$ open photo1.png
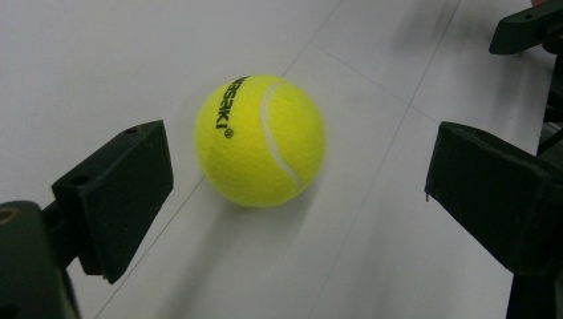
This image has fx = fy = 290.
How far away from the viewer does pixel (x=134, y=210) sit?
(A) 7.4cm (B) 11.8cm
A
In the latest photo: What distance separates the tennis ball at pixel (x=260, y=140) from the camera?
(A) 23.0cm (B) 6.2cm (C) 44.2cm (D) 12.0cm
D
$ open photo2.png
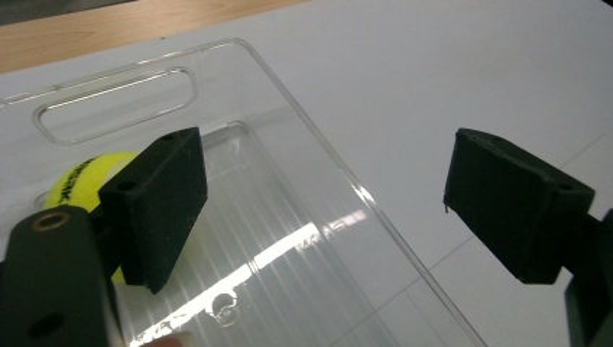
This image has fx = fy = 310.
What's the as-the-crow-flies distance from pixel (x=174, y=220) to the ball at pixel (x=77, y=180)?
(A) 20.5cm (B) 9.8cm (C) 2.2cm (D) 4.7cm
B
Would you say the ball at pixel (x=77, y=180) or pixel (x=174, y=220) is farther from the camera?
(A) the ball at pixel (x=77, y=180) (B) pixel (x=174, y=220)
A
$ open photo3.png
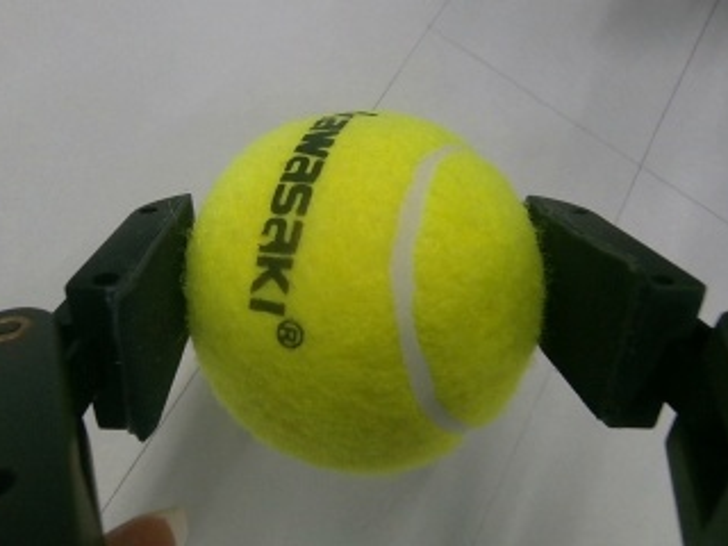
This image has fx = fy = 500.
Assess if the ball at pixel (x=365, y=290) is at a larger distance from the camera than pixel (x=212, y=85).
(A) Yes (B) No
B
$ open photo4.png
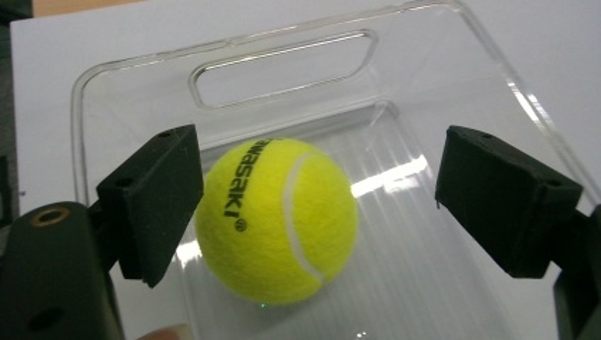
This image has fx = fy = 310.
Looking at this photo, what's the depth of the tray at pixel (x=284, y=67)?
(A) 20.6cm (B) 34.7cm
A
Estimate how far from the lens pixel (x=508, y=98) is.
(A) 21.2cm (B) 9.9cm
A
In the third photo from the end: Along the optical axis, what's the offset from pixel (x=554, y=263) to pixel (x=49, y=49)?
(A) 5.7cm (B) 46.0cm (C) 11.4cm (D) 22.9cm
D
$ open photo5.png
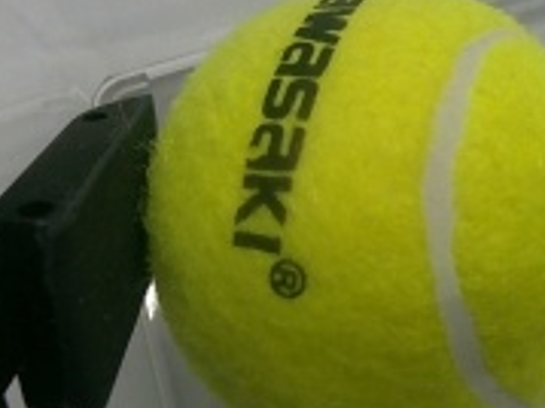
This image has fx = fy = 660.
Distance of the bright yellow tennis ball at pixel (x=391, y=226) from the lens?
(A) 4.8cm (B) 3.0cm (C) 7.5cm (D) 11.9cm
C
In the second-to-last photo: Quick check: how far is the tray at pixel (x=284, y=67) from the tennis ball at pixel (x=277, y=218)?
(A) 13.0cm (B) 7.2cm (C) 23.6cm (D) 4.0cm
A
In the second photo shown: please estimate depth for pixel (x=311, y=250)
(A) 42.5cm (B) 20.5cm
B
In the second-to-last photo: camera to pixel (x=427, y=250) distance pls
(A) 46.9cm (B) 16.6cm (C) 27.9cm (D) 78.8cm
B
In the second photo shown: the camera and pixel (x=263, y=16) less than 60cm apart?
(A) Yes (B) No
A
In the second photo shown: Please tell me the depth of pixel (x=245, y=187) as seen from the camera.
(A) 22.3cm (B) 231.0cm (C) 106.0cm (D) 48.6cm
A
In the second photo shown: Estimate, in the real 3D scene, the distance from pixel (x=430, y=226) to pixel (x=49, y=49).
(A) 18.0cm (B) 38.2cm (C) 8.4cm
B
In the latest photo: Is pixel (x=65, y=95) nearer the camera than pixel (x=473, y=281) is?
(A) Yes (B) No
B
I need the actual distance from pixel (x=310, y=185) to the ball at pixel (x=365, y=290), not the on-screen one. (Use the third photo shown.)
2.0cm.
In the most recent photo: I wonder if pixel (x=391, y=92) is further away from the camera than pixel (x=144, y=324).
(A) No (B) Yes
A
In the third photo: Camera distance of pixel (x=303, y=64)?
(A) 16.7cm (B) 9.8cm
A
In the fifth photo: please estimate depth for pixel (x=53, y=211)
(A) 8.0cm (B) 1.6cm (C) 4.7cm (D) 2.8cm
A
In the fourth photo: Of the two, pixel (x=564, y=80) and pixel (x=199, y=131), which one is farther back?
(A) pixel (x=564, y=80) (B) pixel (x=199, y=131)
A
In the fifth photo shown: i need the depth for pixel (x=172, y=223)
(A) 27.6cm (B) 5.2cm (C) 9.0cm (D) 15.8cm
C
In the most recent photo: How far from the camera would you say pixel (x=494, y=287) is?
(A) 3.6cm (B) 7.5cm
B
